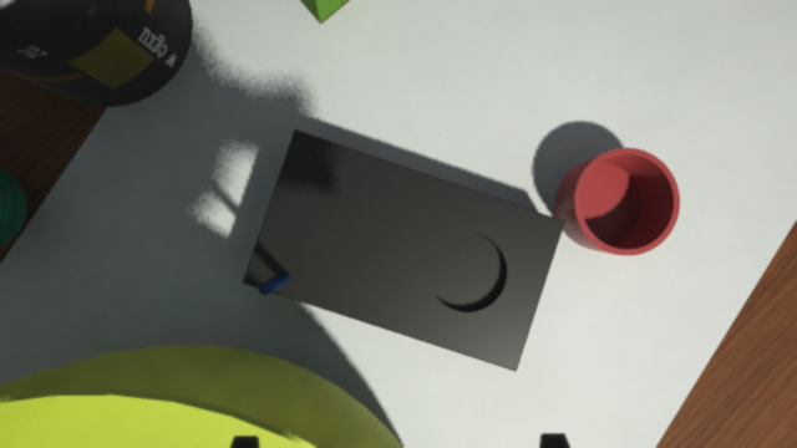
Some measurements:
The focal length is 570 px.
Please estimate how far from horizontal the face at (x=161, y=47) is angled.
About 90 deg.
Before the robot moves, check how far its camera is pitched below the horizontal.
About 87 deg.
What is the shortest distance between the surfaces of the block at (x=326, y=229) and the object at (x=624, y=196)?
About 0.5 centimetres.
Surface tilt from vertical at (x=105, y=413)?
About 90 deg.
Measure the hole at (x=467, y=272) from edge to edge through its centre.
About 3.3 centimetres.
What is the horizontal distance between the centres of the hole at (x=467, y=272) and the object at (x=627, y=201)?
About 7.4 centimetres.
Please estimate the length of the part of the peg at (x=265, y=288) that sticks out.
About 4.4 centimetres.
